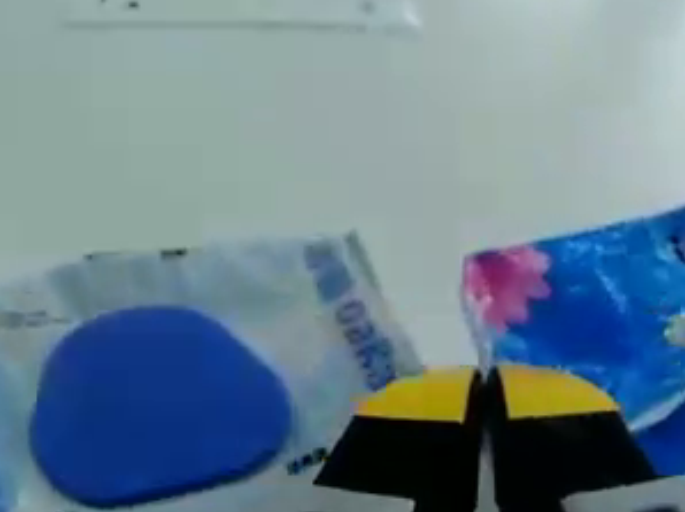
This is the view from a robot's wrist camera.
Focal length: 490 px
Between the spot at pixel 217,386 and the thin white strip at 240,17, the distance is 27.7 centimetres.
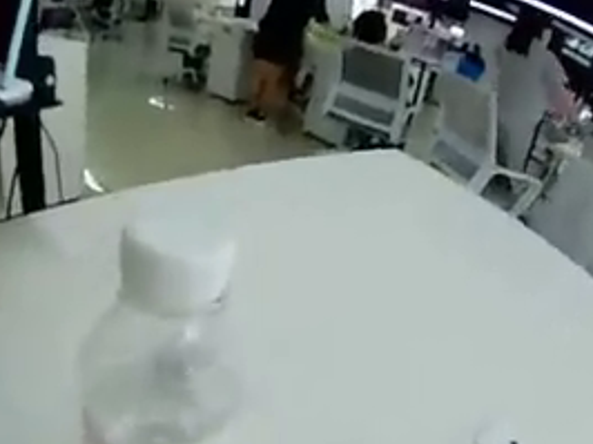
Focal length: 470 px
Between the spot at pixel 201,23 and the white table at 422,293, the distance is 432.7 centimetres.
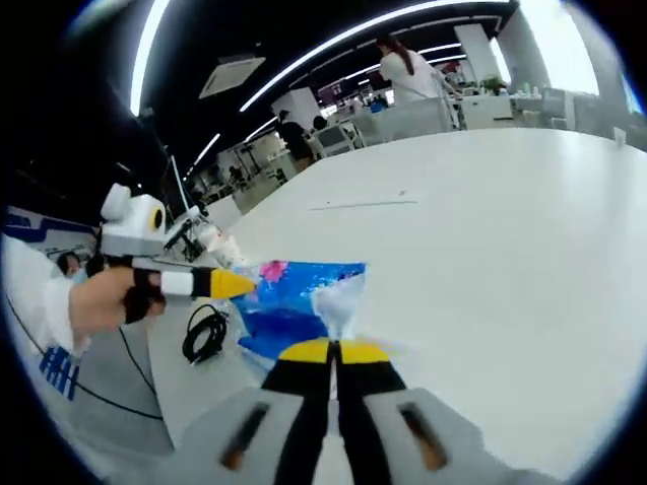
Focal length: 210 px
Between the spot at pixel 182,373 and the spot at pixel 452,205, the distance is 54.8 centimetres.
